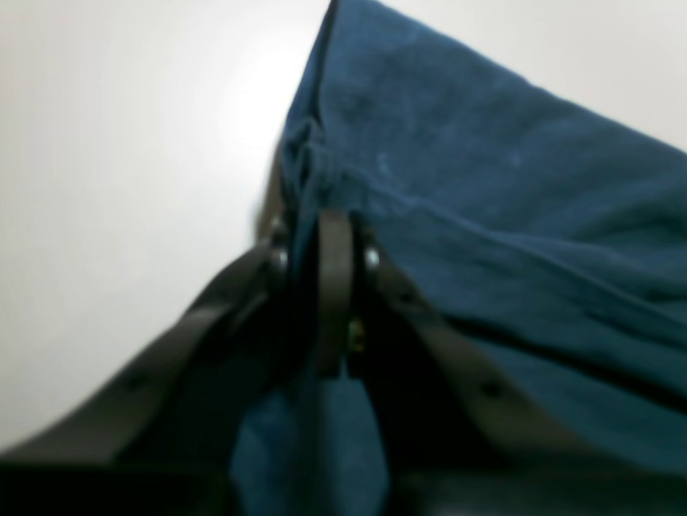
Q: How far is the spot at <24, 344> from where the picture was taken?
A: 0.112 meters
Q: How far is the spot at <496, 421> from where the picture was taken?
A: 0.059 meters
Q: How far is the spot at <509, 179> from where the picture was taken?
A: 0.156 meters
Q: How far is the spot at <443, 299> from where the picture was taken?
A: 0.143 meters
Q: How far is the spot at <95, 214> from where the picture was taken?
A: 0.121 meters
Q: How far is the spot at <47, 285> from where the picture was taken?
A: 0.115 meters
